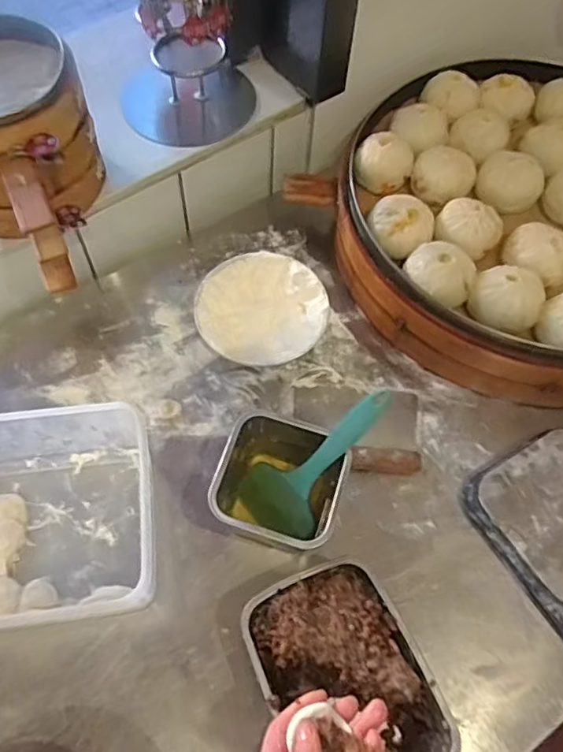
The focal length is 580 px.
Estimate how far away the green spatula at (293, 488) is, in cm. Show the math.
Endpoints: (384, 389), (299, 539)
Physical span: about 17.0 cm
Apparent span = sqrt((384 - 299)^2 + (539 - 389)^2) = 172 px
Distance from the camera = focal length * physical span / apparent span = 580 * 17.0 / 172 = 57.3 cm
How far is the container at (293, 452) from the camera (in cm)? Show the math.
Endpoints: (217, 464), (339, 502)
Physical span: about 12.9 cm
Apparent span = sqrt((339 - 217)^2 + (502 - 464)^2) = 128 px
Distance from the camera = focal length * physical span / apparent span = 580 * 12.9 / 128 = 58.5 cm
